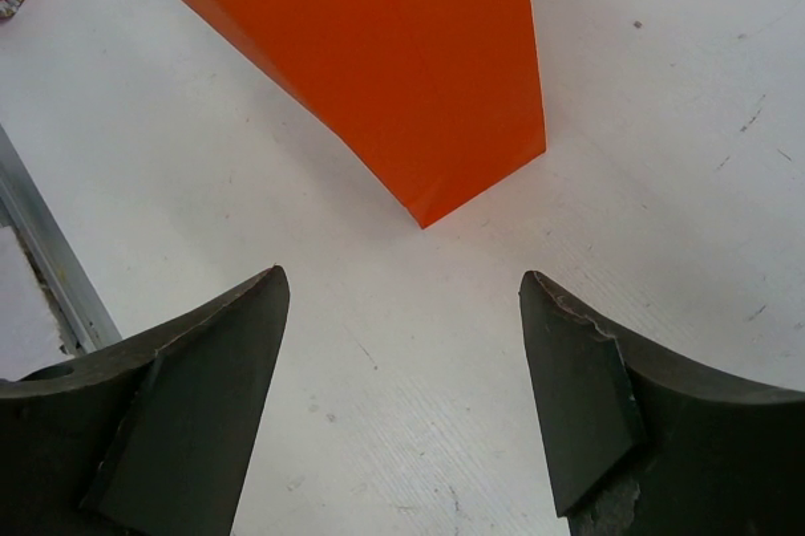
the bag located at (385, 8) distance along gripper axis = 111 mm
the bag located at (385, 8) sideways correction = left: 10 mm
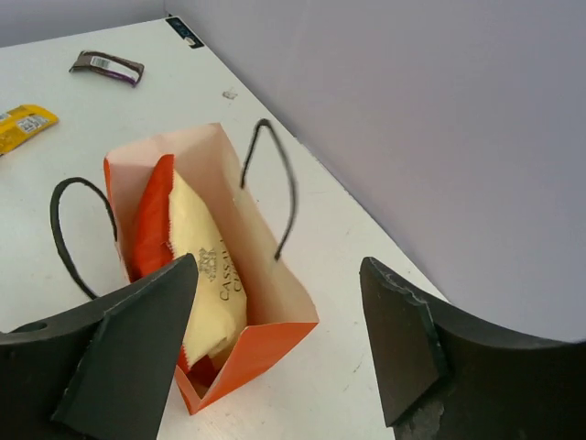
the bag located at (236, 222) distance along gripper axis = 162 mm
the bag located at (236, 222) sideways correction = left: 55 mm
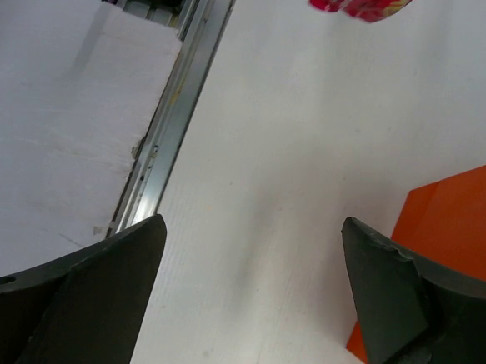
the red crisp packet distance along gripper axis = 160 mm
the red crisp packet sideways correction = right: 79 mm
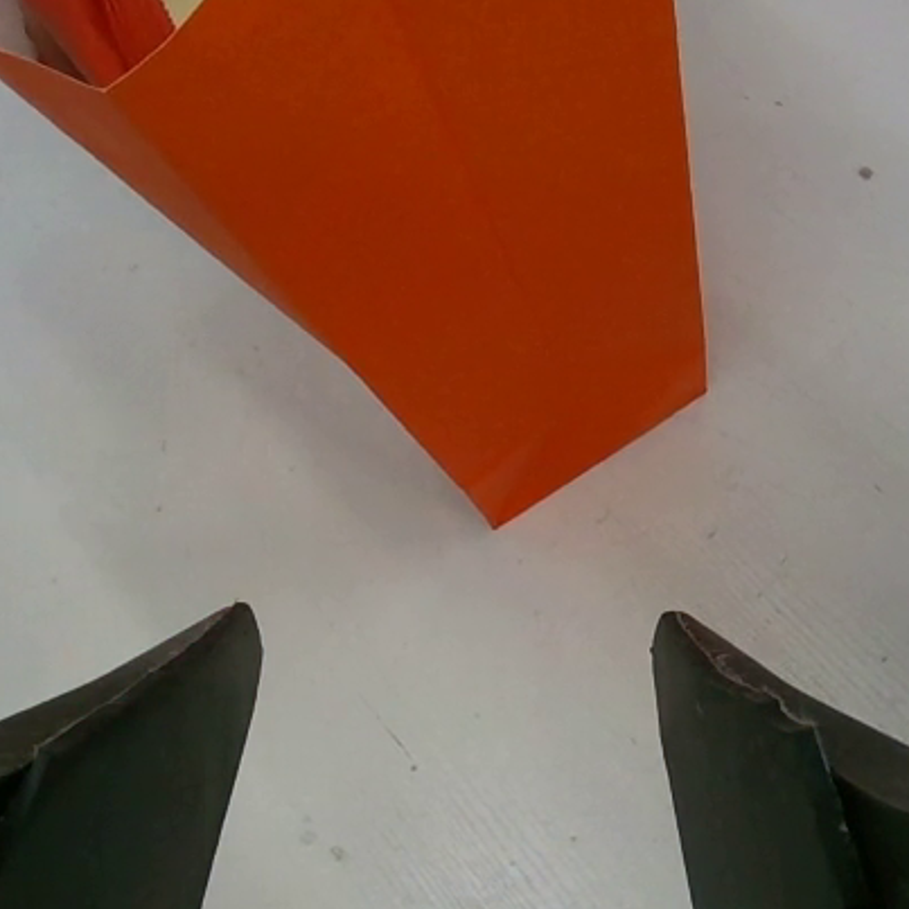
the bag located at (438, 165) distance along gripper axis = 113 mm
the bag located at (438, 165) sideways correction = left: 7 mm
